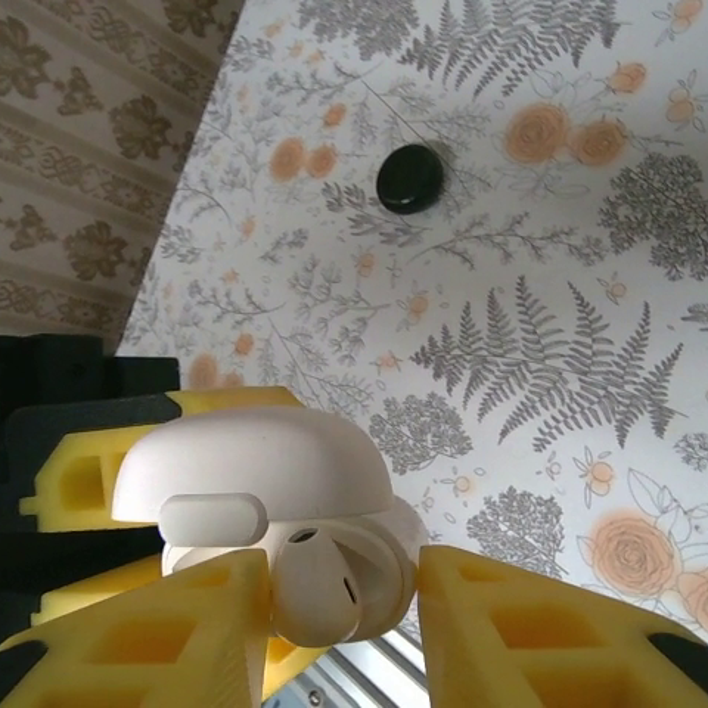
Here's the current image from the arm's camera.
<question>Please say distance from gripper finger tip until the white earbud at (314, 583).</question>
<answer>Approximately 13 mm</answer>
